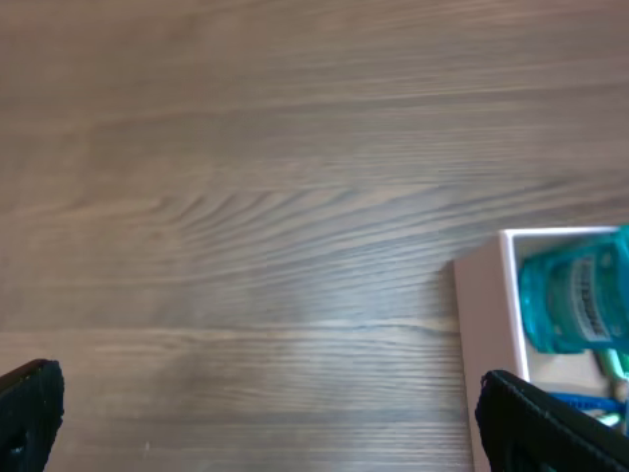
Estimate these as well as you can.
In the left-right direction, the blue mouthwash bottle located at (608, 286) is displaced from the claw by 8.1 inches right.
Counting only the direction the gripper points, the blue mouthwash bottle located at (608, 286) is ahead of the jaw tips by 5.8 inches.
